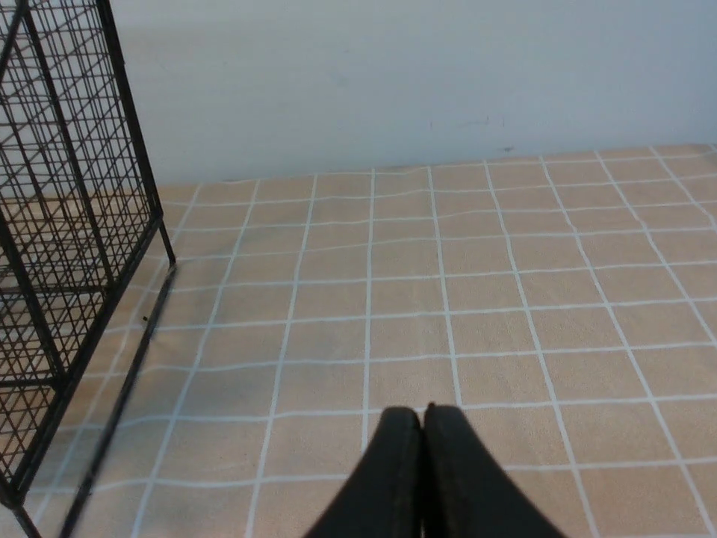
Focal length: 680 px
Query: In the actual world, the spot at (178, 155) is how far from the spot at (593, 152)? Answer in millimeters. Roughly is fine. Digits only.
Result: 365
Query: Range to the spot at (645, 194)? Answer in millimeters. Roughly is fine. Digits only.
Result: 532
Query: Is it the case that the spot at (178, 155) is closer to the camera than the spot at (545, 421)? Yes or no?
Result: No.
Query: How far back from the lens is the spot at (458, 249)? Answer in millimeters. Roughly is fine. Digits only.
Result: 481
